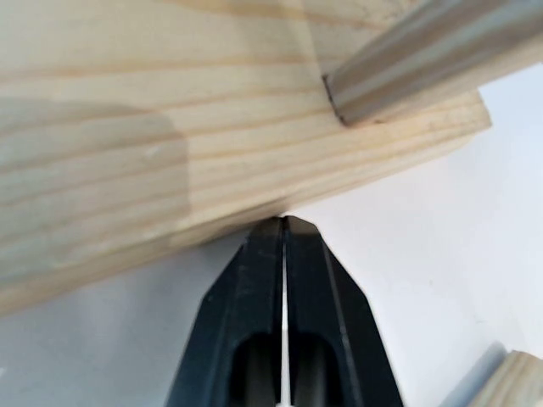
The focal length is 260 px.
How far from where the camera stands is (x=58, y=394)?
0.217 feet

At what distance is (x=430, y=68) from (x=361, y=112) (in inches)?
0.85

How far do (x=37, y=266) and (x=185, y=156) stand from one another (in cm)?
3.8

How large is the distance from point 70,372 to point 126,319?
0.059ft

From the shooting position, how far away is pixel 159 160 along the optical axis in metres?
0.061

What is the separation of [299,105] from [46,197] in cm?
6.7

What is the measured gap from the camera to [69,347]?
0.069 m

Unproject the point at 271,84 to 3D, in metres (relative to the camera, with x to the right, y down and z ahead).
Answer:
(-0.001, -0.039, 0.076)

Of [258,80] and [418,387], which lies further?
[418,387]

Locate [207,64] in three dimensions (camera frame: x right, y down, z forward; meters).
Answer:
(-0.018, -0.040, 0.069)

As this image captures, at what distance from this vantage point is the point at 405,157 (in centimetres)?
9.7

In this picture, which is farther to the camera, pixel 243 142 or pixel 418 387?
pixel 418 387

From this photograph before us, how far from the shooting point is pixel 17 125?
52 mm

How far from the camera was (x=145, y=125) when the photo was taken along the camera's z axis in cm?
6.1

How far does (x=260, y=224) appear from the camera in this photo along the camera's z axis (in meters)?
0.088

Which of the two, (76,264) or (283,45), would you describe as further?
(283,45)

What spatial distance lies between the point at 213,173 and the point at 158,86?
0.024m

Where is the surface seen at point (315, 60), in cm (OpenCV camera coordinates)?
(1.3, -5.0, 8.4)

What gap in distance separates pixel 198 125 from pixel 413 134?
0.079m

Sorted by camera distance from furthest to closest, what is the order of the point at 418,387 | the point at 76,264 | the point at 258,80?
1. the point at 418,387
2. the point at 258,80
3. the point at 76,264

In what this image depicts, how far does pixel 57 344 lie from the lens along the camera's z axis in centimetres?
6.8

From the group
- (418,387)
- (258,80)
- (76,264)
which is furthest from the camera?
(418,387)

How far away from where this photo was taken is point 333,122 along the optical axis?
8.3cm
